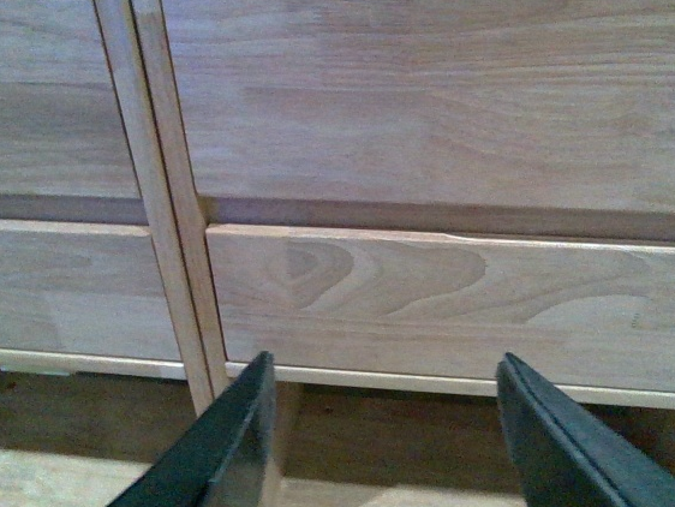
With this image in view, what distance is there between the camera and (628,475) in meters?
0.064

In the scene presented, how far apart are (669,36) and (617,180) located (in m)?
0.088

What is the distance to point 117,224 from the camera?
38.4cm

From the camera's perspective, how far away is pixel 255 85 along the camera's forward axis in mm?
308

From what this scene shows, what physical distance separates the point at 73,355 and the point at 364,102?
0.362 m

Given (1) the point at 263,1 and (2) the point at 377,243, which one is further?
(2) the point at 377,243

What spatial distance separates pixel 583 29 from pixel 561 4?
2.0 centimetres

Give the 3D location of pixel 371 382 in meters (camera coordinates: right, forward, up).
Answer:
(0.031, 0.429, -0.117)

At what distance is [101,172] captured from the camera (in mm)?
355

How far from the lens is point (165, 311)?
41.3 centimetres

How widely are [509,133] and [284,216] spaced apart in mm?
170

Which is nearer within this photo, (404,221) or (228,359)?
(404,221)

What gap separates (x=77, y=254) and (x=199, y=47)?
204 mm

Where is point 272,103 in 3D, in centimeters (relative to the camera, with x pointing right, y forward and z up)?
(-4.2, 31.3, 9.7)

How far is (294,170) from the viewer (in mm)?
336

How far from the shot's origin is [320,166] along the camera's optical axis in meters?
0.332

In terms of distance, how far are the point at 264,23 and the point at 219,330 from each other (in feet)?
0.821

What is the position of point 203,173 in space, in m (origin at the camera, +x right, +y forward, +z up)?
(-0.096, 0.346, 0.057)

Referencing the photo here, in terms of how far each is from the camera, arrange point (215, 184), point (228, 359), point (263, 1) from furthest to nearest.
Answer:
1. point (228, 359)
2. point (215, 184)
3. point (263, 1)

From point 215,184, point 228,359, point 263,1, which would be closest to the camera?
point 263,1

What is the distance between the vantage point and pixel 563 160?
0.311m

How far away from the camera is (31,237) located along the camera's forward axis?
0.389 meters

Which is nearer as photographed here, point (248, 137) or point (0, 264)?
point (248, 137)
